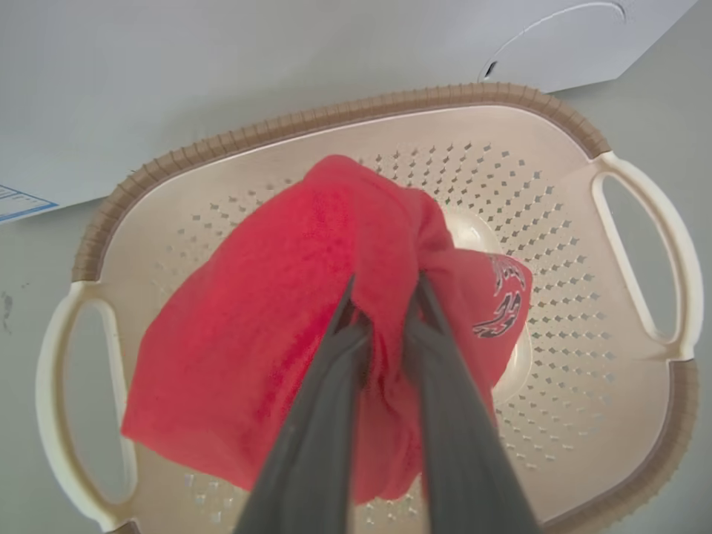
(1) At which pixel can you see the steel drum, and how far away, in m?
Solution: Not in the image
